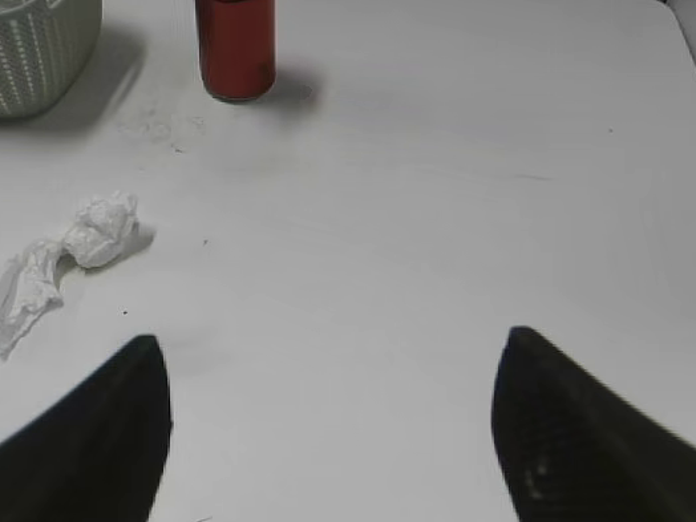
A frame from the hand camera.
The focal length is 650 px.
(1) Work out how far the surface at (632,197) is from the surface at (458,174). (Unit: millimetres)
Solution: approximately 118 mm
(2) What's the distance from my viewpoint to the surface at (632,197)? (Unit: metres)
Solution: approximately 0.443 m
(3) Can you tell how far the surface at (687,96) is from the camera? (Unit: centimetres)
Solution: approximately 52.0 cm
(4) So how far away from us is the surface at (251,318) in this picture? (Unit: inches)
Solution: approximately 14.1 in
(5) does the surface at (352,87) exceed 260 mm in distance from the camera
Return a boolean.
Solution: true
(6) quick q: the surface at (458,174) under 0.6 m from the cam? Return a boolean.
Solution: true
